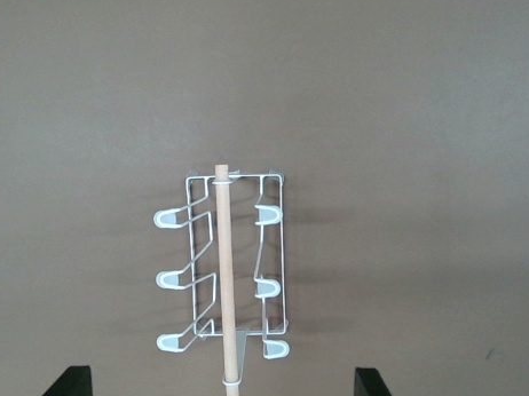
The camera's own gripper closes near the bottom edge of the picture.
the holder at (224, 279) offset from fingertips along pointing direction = 293 mm
